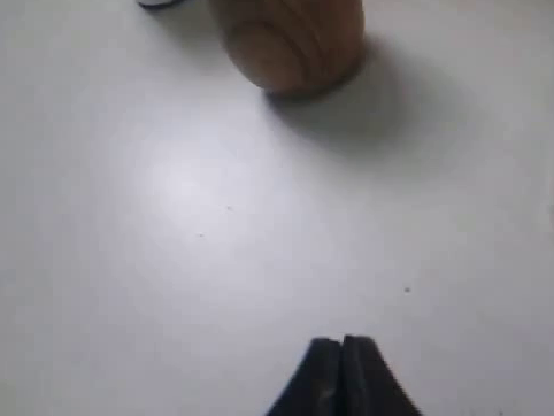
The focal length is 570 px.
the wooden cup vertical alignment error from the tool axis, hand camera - up by 0.066m
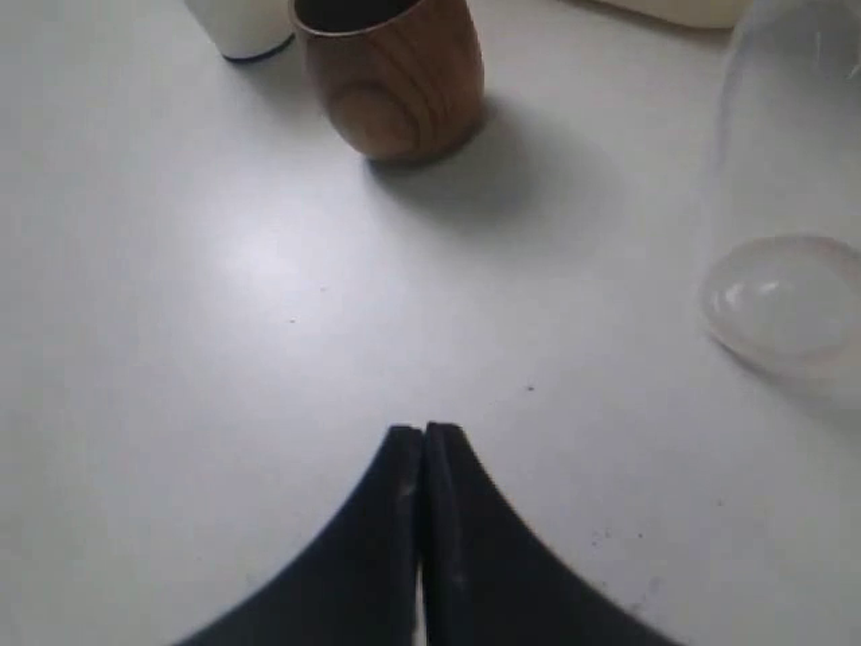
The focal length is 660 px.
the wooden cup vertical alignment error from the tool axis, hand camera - up by 0.063m
